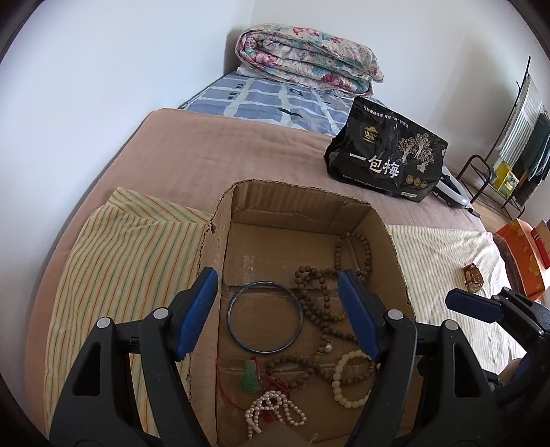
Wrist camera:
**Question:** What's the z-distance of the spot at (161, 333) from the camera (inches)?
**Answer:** Around 2.3 inches.

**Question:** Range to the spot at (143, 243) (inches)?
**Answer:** Looks like 7.8 inches.

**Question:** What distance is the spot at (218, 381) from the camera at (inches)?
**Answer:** Depth: 5.1 inches.

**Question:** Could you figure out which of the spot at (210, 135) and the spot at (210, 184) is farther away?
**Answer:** My answer is the spot at (210, 135).

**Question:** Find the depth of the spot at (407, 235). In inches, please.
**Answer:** It's about 11.9 inches away.

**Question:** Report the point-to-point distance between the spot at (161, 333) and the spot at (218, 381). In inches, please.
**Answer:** Estimated: 4.6 inches.

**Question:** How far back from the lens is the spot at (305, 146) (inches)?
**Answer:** 16.5 inches.

